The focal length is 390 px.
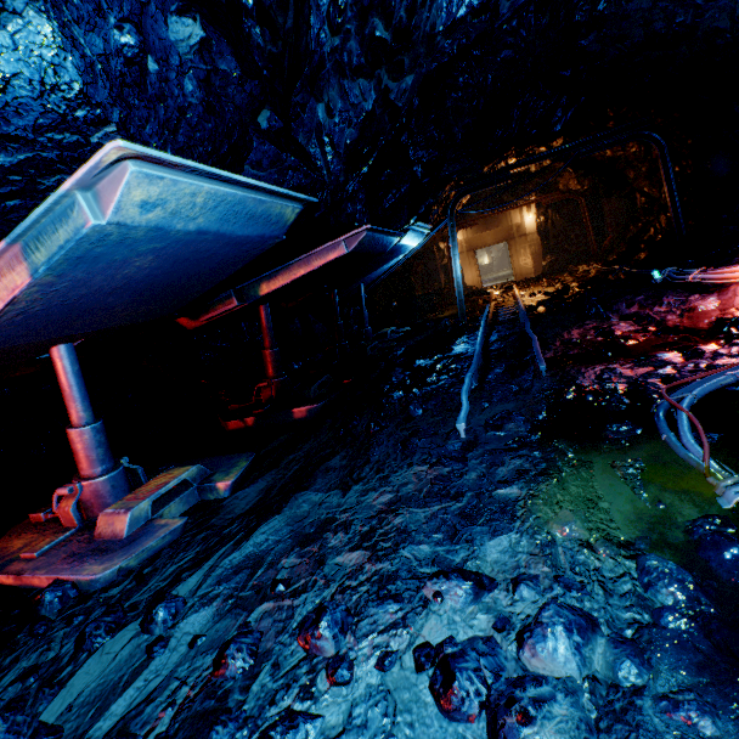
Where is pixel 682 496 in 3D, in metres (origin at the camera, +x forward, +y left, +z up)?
(2.16, -1.76, -0.71)

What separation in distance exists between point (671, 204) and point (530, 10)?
620 centimetres

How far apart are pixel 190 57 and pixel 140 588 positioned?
300cm

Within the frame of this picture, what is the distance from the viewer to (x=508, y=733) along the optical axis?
1.19 m

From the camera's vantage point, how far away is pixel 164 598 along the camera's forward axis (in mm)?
2182

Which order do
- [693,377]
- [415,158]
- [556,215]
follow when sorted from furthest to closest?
[556,215]
[415,158]
[693,377]

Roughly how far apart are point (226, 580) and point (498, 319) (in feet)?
29.6

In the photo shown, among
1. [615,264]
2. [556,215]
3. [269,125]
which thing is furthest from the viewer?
[556,215]

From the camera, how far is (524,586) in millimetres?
1766

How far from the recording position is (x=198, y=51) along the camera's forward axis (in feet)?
6.60

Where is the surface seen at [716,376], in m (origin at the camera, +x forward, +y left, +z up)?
(3.14, -2.84, -0.05)

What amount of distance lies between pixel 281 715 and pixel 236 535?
55.9 inches

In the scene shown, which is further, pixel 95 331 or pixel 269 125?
pixel 95 331

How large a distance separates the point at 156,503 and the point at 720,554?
12.4ft

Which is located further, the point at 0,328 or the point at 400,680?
the point at 0,328

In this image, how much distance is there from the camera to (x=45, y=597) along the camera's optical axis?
94.8 inches

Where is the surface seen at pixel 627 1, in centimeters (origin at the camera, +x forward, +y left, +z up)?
(522, -352, 500)

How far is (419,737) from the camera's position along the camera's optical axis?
1.33 meters

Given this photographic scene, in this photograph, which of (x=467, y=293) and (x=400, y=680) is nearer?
(x=400, y=680)

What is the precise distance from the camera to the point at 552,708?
123 centimetres

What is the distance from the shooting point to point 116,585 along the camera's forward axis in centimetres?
254

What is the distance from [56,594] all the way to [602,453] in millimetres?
3709

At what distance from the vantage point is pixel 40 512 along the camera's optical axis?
146 inches
